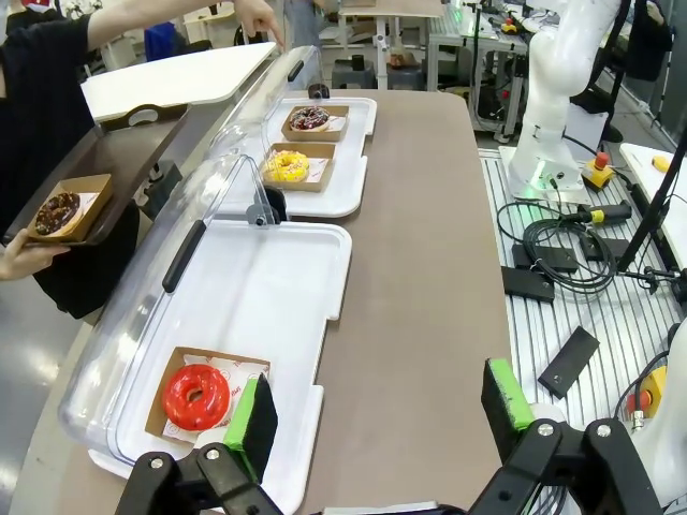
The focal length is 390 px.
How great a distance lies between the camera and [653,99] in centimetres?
264.3

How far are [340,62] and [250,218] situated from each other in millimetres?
2345

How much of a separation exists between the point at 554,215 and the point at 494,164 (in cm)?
24.6

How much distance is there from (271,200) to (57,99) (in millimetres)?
433

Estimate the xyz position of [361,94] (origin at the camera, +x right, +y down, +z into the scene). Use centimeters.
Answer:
(5.3, -46.8, 101.8)

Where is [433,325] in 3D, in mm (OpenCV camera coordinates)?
(127, 88, 532)

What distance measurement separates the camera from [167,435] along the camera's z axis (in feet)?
1.390

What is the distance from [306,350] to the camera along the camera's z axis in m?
0.510

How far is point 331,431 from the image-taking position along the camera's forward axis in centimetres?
44.1

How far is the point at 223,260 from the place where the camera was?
623 mm

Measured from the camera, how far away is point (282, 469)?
40.2cm

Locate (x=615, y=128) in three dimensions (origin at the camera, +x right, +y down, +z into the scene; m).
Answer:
(2.288, -1.128, 2.557)

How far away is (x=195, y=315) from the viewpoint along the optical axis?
55.6cm

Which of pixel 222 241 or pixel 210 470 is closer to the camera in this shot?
pixel 210 470

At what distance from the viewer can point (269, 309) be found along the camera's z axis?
1.824 ft

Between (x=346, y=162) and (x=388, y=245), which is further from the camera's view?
(x=346, y=162)

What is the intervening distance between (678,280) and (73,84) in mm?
1300

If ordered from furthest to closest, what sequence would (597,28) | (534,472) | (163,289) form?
(597,28) > (163,289) > (534,472)

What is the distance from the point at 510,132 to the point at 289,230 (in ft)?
7.596

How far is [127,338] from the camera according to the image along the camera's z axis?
360mm

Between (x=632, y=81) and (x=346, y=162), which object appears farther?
(x=632, y=81)

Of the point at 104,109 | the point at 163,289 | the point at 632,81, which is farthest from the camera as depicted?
the point at 632,81

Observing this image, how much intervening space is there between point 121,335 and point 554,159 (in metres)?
0.970
